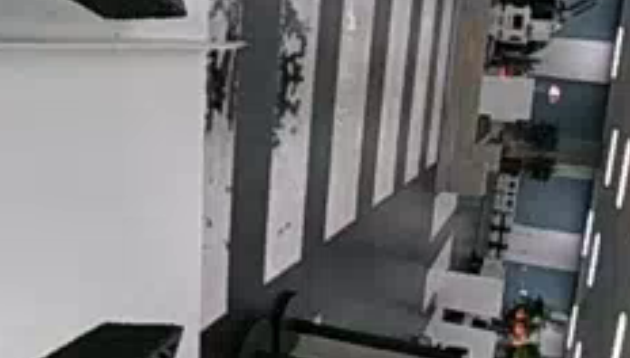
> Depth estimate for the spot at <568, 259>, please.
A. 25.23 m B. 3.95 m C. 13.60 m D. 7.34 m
C.
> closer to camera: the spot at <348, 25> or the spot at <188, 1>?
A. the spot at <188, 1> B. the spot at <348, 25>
A.
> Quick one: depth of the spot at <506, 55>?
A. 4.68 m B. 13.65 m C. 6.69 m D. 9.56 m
D.
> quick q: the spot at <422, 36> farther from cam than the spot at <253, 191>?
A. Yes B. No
A.
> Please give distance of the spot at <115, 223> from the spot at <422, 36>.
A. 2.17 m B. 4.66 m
B.
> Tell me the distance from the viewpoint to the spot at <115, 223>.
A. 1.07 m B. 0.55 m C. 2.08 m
B.
